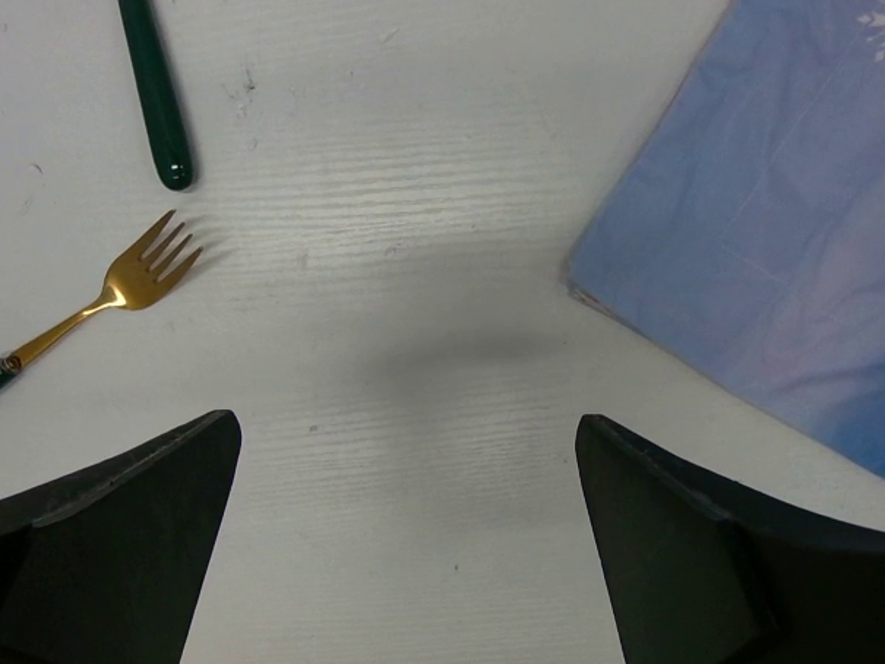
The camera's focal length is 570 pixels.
<question>Coming at the green handle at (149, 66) from the side opposite the gripper: is that from the right or left in the image?
Options: right | left</question>
<answer>left</answer>
<question>Pushing the green handle leftward: does that bring it nearer the image centre?
Options: no | yes</question>
<answer>no</answer>
